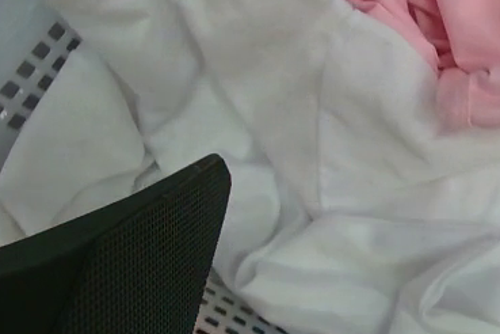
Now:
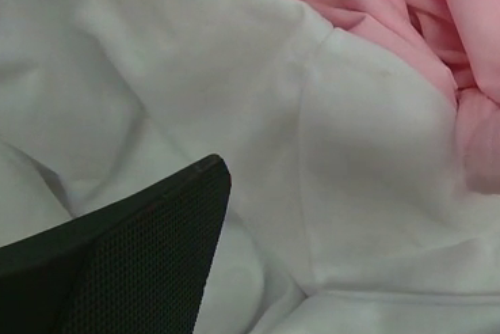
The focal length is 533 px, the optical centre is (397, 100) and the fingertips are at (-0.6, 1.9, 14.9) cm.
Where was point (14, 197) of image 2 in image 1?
[109, 117]
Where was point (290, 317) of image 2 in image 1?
[299, 235]
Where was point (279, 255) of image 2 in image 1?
[295, 185]
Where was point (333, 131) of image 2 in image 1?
[347, 84]
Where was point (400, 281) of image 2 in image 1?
[387, 210]
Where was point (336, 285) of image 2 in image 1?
[337, 211]
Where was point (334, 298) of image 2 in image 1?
[334, 219]
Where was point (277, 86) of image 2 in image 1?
[308, 48]
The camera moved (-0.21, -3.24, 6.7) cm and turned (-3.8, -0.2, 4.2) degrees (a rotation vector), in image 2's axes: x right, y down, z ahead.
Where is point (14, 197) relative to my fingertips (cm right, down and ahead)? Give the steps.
Same point in image 1: (109, 117)
Lens distortion: small
Without the rotation = (109, 117) rotated by (3.8, 0.2, -4.2) degrees = (112, 103)
Disparity in x = 112 - 14 = 98 px
Pixels from centre = 112 - 397 = -285 px
Depth = (focal length × move right - pixels from centre × move ahead) / disparity = (533 × (-0.21) - (-285) × 6.7) / 98 = (-111.93 - (-1909.5)) / 98 = 1797.57 / 98 = 18.3 cm
Right of the camera ≈ -13.4 cm
Down from the camera ≈ 3.4 cm
From the fingertips = (right, down, depth) - fingertips = (-13.4, 3.4, 18.3) - (-0.6, 1.9, 14.9) = (-12.8, 1.5, 3.4) cm
Would the fingertips close on that exact spot? no
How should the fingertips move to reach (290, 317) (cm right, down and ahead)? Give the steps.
Same point in image 1: (299, 235)
Lens distortion: small
Without the rotation = (299, 235) rotated by (3.8, 0.2, -4.2) degrees = (311, 205)
Disparity in y = 205 - 317 = -112 px
Pixels from centre = 205 - 100 = 105 px
Depth = (focal length × move down - pixels from centre × move ahead) / disparity = (533 × (-3.24) - 105 × 6.7) / (-112) = (-1726.92 - 703.5) / (-112) = -2430.42 / (-112) = 21.7 cm
Right of the camera = (x - centre x) × depth / focal length = (290 - 397) × 21.7 / 533 = -4.4 cm
Down from the camera = (y - centre y) × depth / focal length = (317 - 100) × 21.7 / 533 = 8.8 cm
From the fingertips = (right, down, depth) - fingertips = (-4.4, 8.8, 21.7) - (-0.6, 1.9, 14.9) = (-3.8, 6.9, 6.8) cm
Would the fingertips close on that exact spot? no
